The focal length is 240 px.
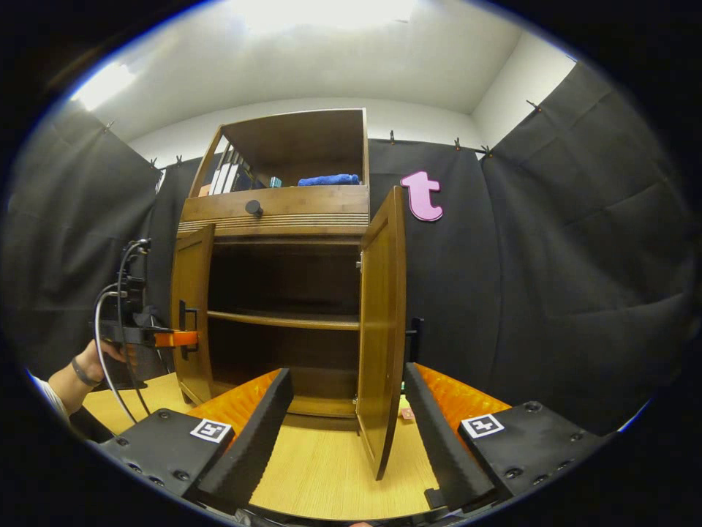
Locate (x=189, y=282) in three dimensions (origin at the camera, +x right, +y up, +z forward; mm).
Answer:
(-388, -48, 464)

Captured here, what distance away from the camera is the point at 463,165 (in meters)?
1.06

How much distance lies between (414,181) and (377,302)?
873 millimetres

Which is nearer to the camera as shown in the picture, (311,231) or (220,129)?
(311,231)

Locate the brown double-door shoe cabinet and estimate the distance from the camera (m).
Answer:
(284, 212), 0.566 m

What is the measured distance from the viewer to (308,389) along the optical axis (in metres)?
0.70

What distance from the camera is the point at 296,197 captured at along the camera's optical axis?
57.5 centimetres

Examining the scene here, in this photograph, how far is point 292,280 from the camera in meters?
0.85

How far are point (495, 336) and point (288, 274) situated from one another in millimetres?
953

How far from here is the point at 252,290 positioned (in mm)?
855

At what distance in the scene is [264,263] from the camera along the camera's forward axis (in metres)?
0.87

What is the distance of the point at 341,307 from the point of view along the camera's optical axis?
82.5 centimetres

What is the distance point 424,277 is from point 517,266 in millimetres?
458

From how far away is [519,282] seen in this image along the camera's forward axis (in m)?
0.85

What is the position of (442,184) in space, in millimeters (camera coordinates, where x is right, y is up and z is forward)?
(454, 445, 1034)

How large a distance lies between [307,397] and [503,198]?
4.294 feet

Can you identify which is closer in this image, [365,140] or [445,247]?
[365,140]

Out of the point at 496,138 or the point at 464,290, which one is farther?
the point at 496,138
